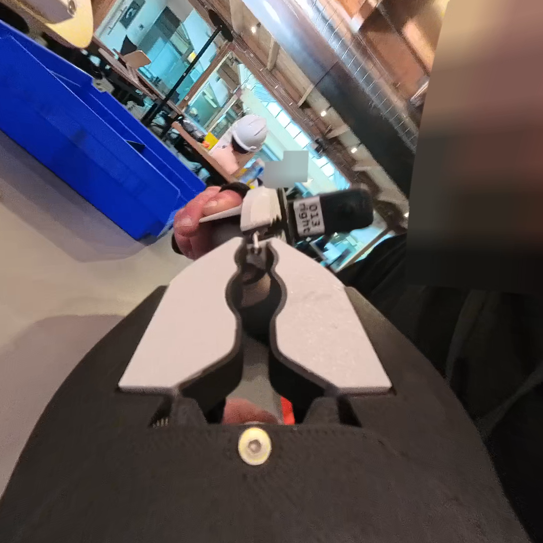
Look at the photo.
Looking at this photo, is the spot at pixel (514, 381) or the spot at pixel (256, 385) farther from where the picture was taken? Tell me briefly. The spot at pixel (256, 385), by depth.
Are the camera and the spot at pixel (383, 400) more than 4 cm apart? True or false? true
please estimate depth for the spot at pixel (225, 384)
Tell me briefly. 7.2 cm or so.
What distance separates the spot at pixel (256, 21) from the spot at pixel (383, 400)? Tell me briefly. Straight line: 669.4 cm.
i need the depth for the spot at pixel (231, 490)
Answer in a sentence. I'd estimate 4.5 cm.
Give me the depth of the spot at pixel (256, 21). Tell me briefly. Depth: 478.0 cm.
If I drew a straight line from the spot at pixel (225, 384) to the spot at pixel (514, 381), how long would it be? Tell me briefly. ~24.6 cm
